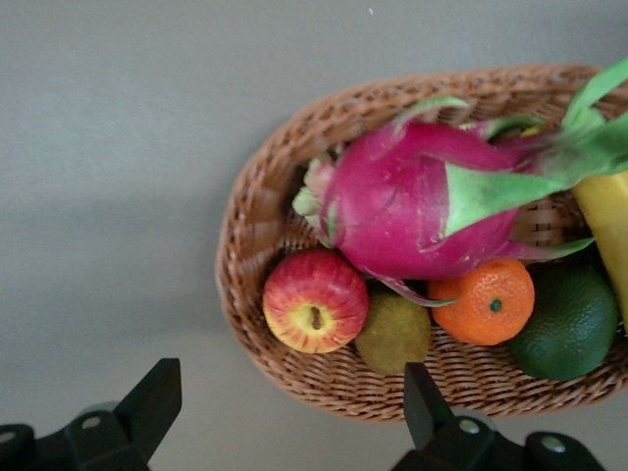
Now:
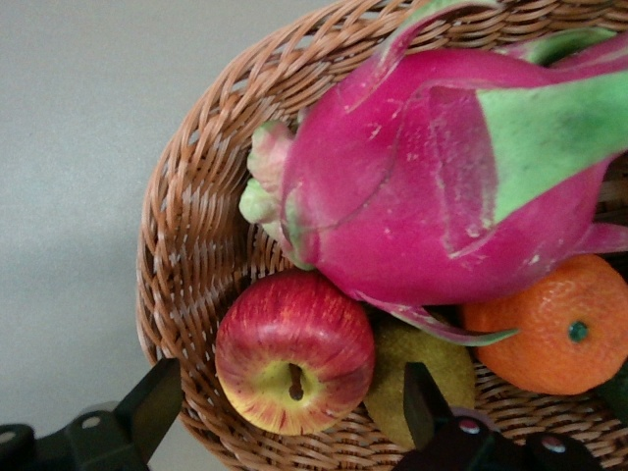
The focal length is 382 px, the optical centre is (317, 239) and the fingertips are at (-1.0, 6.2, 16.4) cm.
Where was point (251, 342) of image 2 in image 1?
[293, 290]
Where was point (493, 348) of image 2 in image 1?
[442, 311]
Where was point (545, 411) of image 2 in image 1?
[476, 362]
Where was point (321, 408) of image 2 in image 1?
[330, 336]
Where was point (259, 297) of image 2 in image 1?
[299, 263]
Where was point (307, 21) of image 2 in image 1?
[353, 89]
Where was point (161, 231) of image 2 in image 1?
[242, 213]
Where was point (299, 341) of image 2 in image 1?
[323, 292]
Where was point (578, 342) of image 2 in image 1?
[494, 312]
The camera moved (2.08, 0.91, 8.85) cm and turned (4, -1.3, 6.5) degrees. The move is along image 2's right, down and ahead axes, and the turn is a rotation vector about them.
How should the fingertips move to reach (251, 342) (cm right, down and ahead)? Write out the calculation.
Match in image 1: (293, 290)
Lens distortion: small
Without the rotation = (293, 290) rotated by (-4, 1.3, -6.5) degrees = (309, 319)
Parallax in x = 309 - 251 = 58 px
Pixels from centre = 309 - 317 = -8 px
Depth = (focal length * move right - pixels from centre * move ahead) / parallax = (382 * 2.08 - (-8) * 8.85) / 58 = (794.56 - (-70.8)) / 58 = 865.36 / 58 = 14.9 cm
Right of the camera = (x - centre x) * depth / focal length = (251 - 317) * 14.9 / 382 = -2.6 cm
Down from the camera = (y - centre y) * depth / focal length = (342 - 239) * 14.9 / 382 = 4.0 cm
Offset = (right, down, depth) - fingertips = (-2.6, 4.0, 14.9) - (-1.0, 6.2, 16.4) = (-1.6, -2.2, -1.5) cm
Between the fingers? no
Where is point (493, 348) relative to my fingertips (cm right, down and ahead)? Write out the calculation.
Match in image 1: (442, 311)
Lens distortion: small
Without the rotation = (442, 311) rotated by (-4, 1.3, -6.5) degrees = (463, 324)
Parallax in x = 463 - 493 = -30 px
Pixels from centre = 463 - 317 = 146 px
Depth = (focal length * move right - pixels from centre * move ahead) / parallax = (382 * 2.08 - 146 * 8.85) / (-30) = (794.56 - 1292.1) / (-30) = -497.54 / (-30) = 16.6 cm
Right of the camera = (x - centre x) * depth / focal length = (493 - 317) * 16.6 / 382 = 7.6 cm
Down from the camera = (y - centre y) * depth / focal length = (348 - 239) * 16.6 / 382 = 4.7 cm
Offset = (right, down, depth) - fingertips = (7.6, 4.7, 16.6) - (-1.0, 6.2, 16.4) = (8.6, -1.5, 0.2) cm
Between the fingers? no
